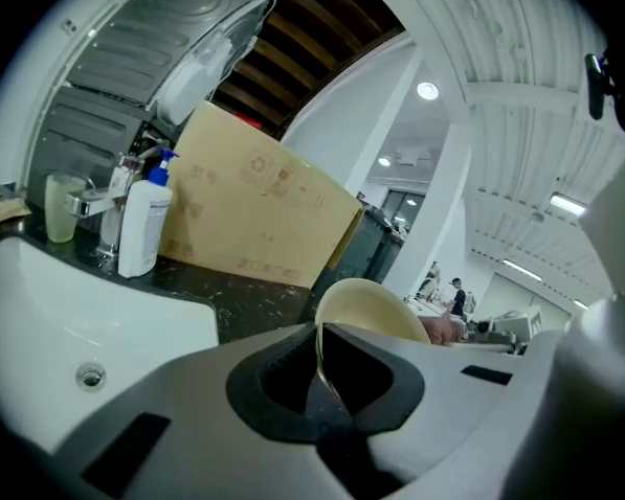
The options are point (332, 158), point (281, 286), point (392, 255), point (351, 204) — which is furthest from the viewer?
point (392, 255)

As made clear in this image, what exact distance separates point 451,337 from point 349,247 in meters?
0.900

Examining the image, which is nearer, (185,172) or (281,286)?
(185,172)

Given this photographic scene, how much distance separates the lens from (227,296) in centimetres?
27.6

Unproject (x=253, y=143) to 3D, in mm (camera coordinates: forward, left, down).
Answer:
(279, 121, -218)

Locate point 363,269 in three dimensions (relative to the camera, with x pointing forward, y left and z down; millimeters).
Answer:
(1229, -412, 156)

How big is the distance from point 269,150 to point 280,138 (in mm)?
2116

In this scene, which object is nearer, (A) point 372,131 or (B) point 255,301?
(B) point 255,301

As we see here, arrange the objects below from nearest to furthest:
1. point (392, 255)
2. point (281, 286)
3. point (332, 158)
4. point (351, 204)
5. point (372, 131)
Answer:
point (281, 286) → point (351, 204) → point (372, 131) → point (332, 158) → point (392, 255)

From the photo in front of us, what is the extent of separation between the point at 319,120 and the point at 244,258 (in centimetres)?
142.1

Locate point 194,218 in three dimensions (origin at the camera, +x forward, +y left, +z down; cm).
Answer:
(28.8, 25.0, -6.7)

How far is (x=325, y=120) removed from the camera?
1090 millimetres

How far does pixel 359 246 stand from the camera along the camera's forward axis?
1.067 metres

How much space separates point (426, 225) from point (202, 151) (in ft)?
4.698

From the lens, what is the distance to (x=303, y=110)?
1520 millimetres

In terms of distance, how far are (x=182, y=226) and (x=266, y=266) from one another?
0.771ft

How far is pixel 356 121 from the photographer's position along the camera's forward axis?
2.497ft

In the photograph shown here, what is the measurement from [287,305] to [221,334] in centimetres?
17.3

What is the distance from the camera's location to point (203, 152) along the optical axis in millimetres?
241

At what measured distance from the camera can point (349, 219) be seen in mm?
512

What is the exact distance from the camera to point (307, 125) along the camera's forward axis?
4.501ft

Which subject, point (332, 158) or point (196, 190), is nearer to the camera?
point (196, 190)

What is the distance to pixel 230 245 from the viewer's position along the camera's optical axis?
1.177ft
